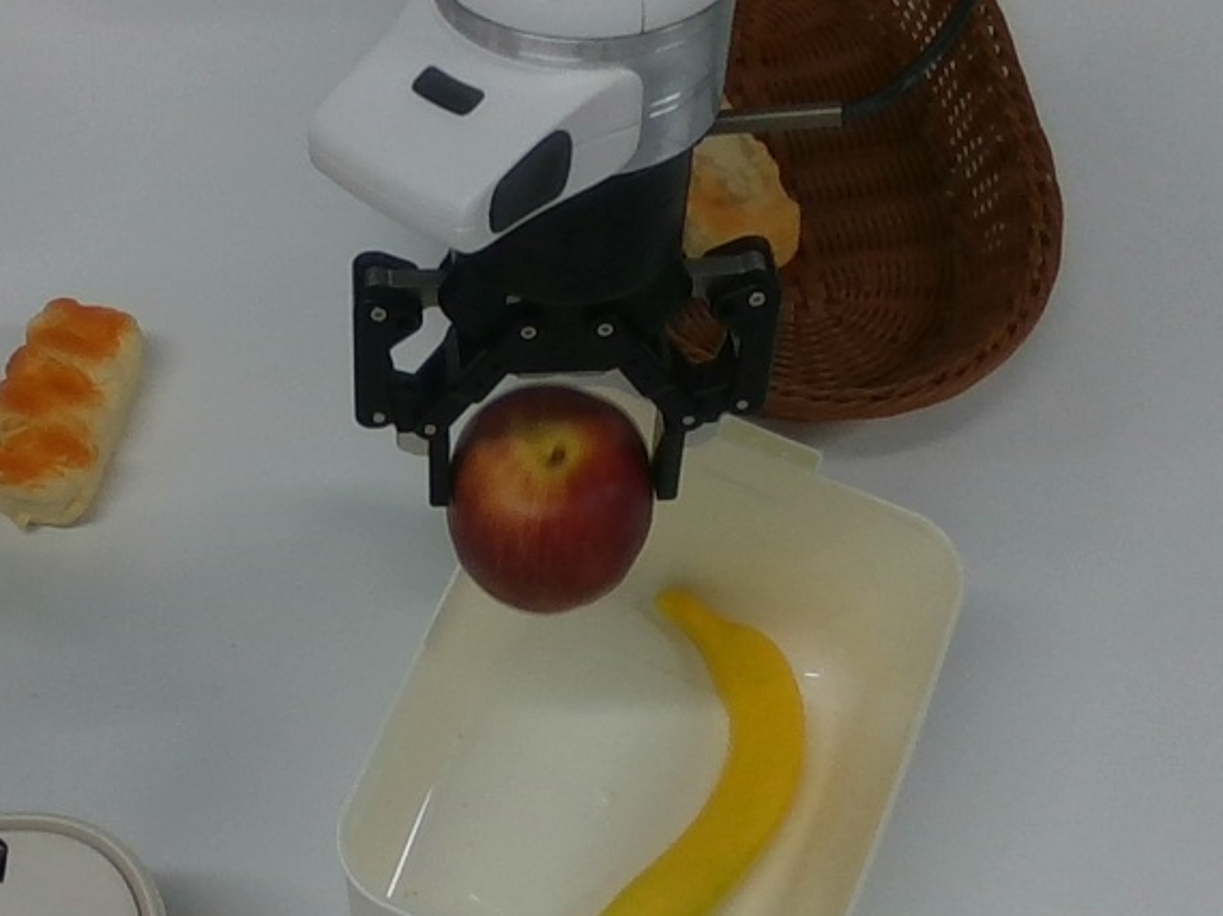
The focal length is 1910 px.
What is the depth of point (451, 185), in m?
0.514
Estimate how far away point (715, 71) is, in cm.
54.7
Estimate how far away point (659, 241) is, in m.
0.589
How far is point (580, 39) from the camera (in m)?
0.516
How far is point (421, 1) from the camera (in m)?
0.547
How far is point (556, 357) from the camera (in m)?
0.647
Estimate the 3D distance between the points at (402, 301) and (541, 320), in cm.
4.7
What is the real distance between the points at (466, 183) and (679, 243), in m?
0.114
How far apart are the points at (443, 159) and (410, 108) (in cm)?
2.2
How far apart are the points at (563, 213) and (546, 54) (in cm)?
6.0
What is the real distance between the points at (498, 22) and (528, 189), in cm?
4.6
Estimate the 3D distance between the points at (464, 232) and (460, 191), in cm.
1.2
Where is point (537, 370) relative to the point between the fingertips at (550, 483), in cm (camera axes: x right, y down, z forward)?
-1.1, -3.7, -5.7
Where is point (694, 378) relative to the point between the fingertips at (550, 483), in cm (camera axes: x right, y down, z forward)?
4.6, -3.6, -3.8
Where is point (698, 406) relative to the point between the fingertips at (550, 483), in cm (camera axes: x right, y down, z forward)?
4.6, -2.5, -4.6
